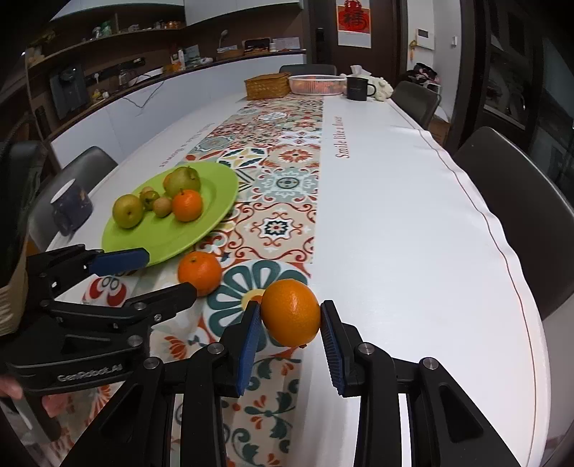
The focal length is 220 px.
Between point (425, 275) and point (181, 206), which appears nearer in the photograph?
point (425, 275)

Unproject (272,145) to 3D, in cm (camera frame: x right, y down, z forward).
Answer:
(-3.6, -20.0, 40.1)

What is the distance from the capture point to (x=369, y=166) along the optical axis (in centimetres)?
32.6

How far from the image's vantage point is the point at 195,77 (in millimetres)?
1320

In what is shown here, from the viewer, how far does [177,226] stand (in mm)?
254

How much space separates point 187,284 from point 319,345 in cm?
10.7

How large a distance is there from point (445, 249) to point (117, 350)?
0.29 meters

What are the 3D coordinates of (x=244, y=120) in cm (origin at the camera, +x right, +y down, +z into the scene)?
(-13.1, -36.1, 54.8)

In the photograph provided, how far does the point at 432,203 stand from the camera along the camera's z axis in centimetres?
26.2

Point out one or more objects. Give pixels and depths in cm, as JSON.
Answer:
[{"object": "orange", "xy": [290, 312], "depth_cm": 10.5}]

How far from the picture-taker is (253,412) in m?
0.12

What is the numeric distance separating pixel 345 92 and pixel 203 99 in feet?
4.63

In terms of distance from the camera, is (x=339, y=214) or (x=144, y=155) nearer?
(x=339, y=214)

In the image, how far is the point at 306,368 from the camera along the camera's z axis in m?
0.15

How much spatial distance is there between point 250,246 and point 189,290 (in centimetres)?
10.2

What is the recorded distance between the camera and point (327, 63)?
163.8cm

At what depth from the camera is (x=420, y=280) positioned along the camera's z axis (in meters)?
0.19

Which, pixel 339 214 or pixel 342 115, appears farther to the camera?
pixel 342 115
